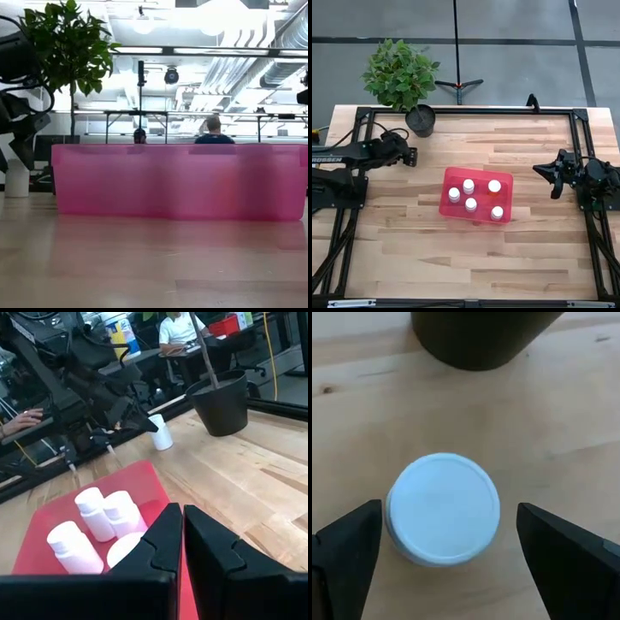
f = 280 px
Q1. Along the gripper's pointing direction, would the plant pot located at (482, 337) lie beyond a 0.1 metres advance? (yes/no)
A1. no

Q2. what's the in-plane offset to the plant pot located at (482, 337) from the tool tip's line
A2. right 0.019 metres; up 0.071 metres

